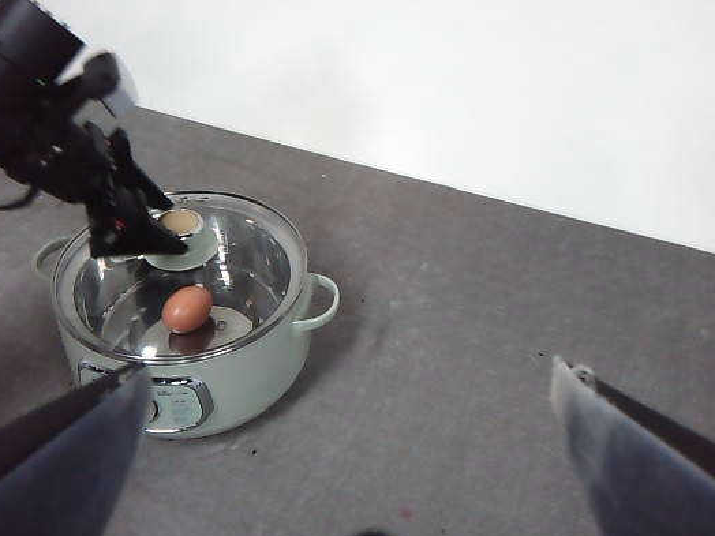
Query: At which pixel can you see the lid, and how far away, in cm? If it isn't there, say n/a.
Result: (253, 254), 67.1 centimeters
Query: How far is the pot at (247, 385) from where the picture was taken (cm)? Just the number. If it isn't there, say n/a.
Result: 56.7
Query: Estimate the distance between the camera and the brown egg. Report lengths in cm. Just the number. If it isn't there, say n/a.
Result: 62.6
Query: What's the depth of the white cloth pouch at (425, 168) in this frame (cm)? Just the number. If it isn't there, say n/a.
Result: n/a
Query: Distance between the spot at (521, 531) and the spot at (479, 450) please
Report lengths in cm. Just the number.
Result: 8.4
